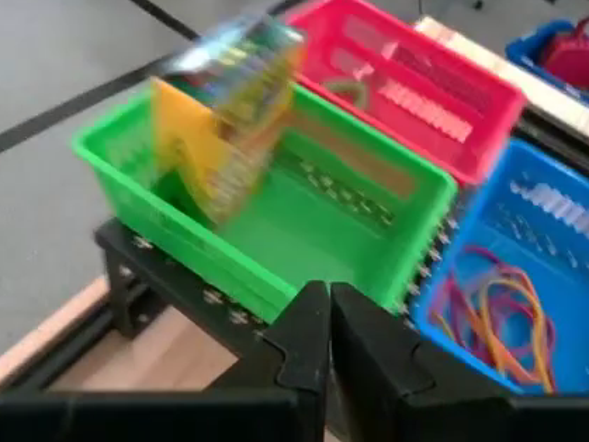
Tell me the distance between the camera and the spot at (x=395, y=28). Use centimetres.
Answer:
31.9 centimeters
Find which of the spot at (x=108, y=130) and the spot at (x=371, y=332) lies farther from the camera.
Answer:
the spot at (x=108, y=130)
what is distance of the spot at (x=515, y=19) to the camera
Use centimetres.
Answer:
272.2 centimeters
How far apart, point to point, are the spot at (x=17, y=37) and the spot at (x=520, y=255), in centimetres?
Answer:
199.8 centimeters
